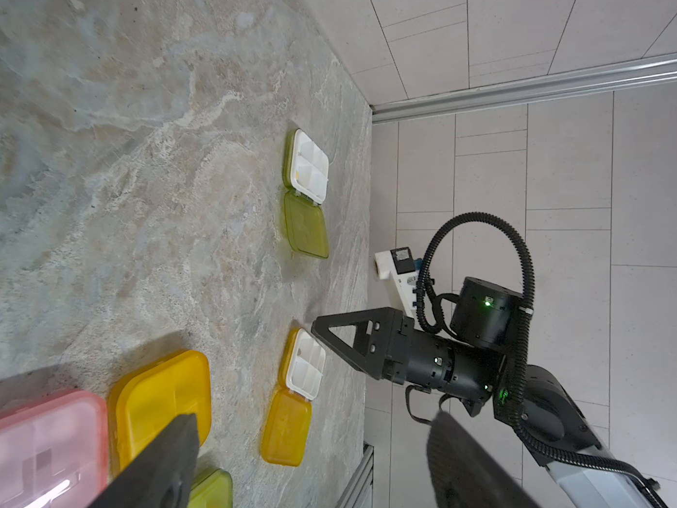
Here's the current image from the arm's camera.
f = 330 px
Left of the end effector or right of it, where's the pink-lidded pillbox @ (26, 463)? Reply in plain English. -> To line up with the pink-lidded pillbox @ (26, 463), the gripper must shift left.
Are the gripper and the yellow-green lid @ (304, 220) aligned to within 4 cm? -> no
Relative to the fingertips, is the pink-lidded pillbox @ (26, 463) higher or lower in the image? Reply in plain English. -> In the image, the pink-lidded pillbox @ (26, 463) appears lower than the fingertips.
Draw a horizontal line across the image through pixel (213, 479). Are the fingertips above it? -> Yes.
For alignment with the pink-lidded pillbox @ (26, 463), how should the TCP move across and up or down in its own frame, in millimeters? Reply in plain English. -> The in-plane displacement from the gripper axis to the pink-lidded pillbox @ (26, 463) amounts to 140 mm left and 75 mm down.
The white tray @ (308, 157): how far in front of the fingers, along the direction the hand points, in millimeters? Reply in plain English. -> Along where the gripper points, the separation between its tips and the white tray @ (308, 157) is 335 mm.
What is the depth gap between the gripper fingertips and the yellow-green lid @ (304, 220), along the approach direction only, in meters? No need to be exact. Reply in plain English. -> For the fingertips to be even with the yellow-green lid @ (304, 220), the arm must advance 0.31 m.
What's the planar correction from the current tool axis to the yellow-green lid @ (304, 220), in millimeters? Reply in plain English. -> To center the yellow-green lid @ (304, 220) on the tool axis, the gripper moves 10 mm left and 79 mm down.
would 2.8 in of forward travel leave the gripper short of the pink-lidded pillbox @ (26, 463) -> no
